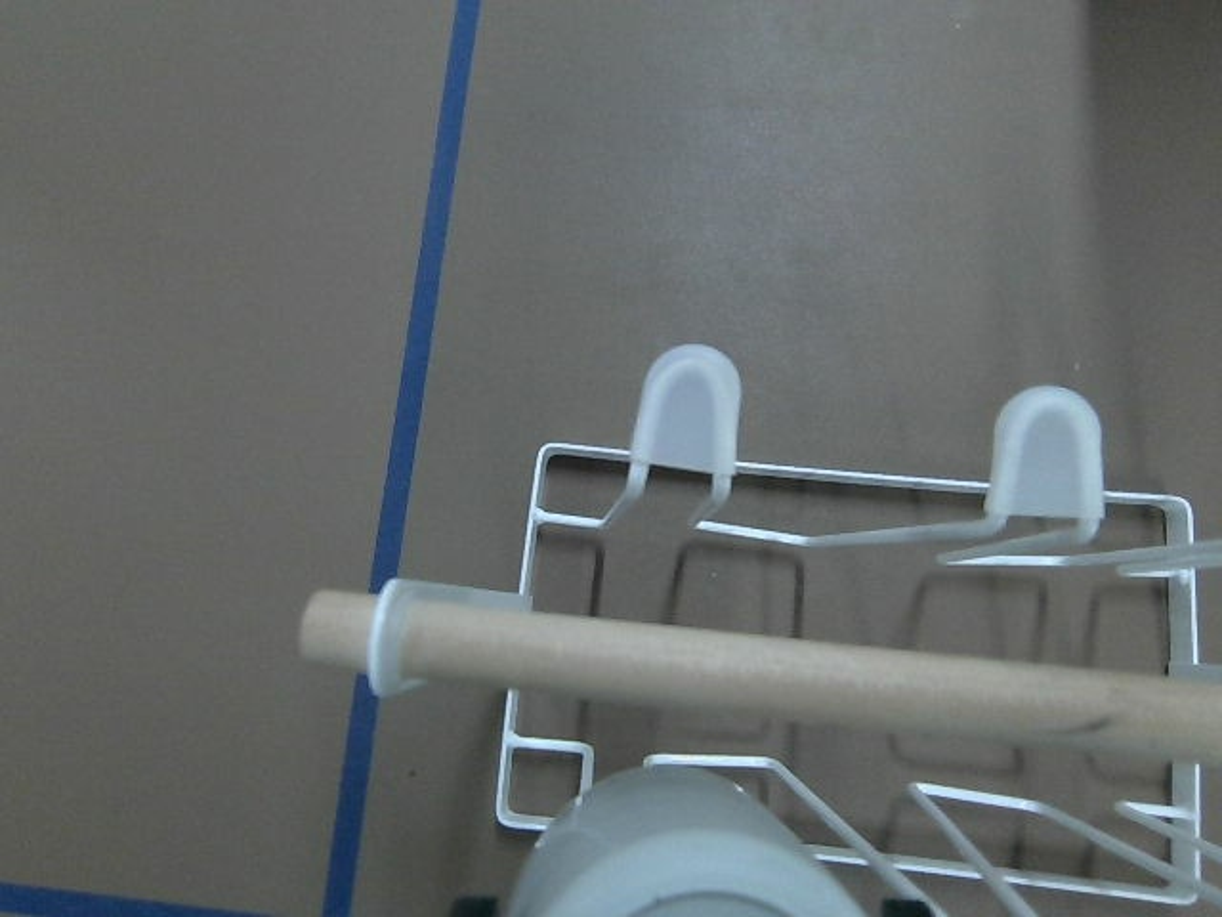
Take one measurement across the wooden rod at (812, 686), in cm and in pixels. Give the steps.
Real size: about 1.3 cm
Endpoints: (809, 720), (817, 643)
Size in the image = sqrt((817 - 809)^2 + (720 - 643)^2) = 77 px
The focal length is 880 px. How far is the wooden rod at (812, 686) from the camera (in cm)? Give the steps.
Depth = focal length * real size / size in the image = 880 * 1.3 / 77 = 14.9 cm
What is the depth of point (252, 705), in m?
0.32
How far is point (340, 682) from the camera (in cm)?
32.1
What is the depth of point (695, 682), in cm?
14.7
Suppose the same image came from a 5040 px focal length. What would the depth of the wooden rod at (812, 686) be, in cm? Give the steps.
Depth = focal length * real size / size in the image = 5040 * 1.3 / 77 = 85.1 cm
